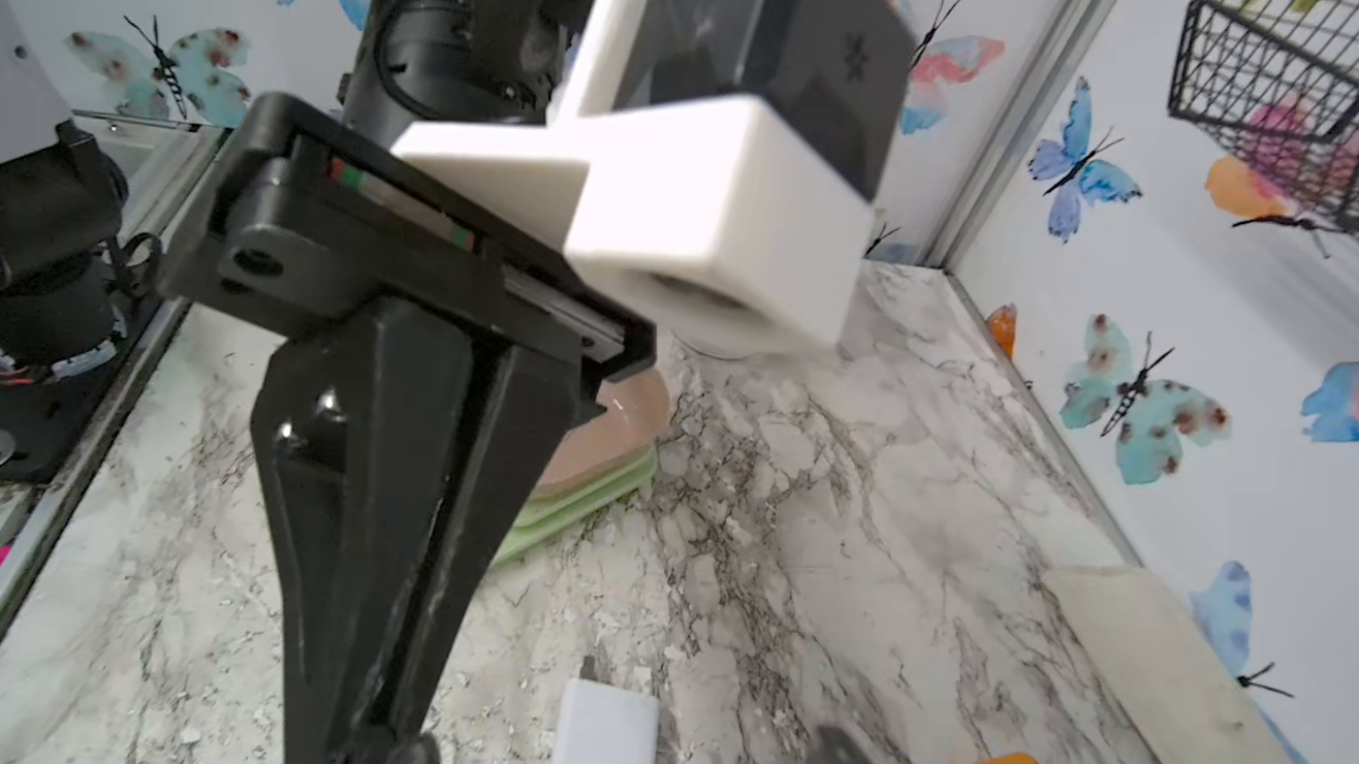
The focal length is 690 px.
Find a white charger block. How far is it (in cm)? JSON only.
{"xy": [605, 740], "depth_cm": 32.9}
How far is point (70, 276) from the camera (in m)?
0.411
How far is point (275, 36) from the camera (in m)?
0.631
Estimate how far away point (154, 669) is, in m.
0.343
